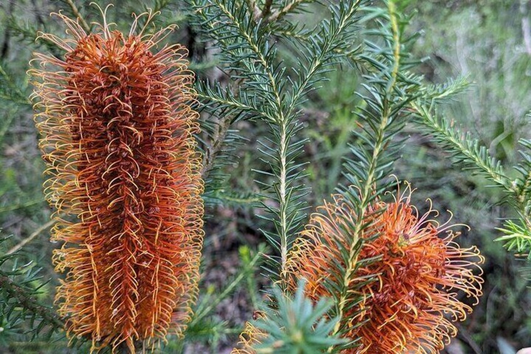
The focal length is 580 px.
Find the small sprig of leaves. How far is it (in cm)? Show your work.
Position in the image: (296, 325)
Endpoints: (256, 327), (337, 321)
Size in the image = sqrt((337 - 256)^2 + (327 - 321)^2) = 81 px
Physical size ≈ 2.5 cm
Depth = focal length * physical size / size in the image = 580 * 2.5 / 81 = 17.9 cm
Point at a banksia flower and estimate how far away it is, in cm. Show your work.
Position in the image: (397, 275)
Endpoints: (304, 232), (469, 311)
Size in the image = sqrt((469 - 304)^2 + (311 - 232)^2) = 183 px
Physical size ≈ 8.1 cm
Depth = focal length * physical size / size in the image = 580 * 8.1 / 183 = 25.7 cm
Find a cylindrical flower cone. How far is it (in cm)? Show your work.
Position in the image: (120, 182)
Endpoints: (105, 22), (133, 350)
Size in the image = sqrt((133 - 105)^2 + (350 - 22)^2) = 329 px
Physical size ≈ 16.5 cm
Depth = focal length * physical size / size in the image = 580 * 16.5 / 329 = 29.1 cm
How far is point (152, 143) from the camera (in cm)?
28.2
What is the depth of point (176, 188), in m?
0.298
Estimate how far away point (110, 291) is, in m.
0.292
